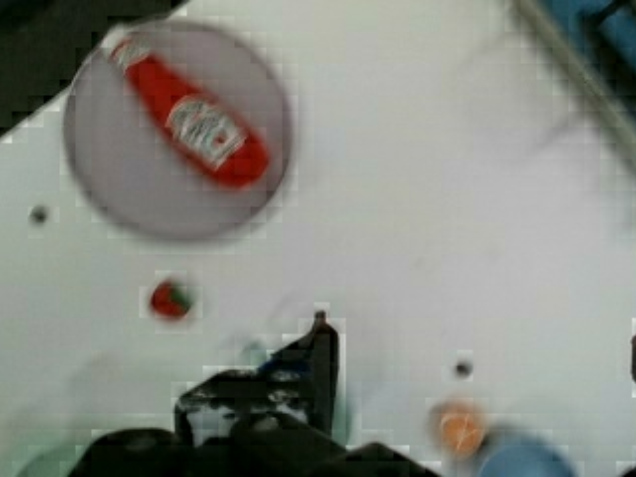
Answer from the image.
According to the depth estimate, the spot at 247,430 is 4 inches from the camera.
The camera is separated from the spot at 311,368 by 5 inches.
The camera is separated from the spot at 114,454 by 4 inches.
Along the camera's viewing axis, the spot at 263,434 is 4 inches out.
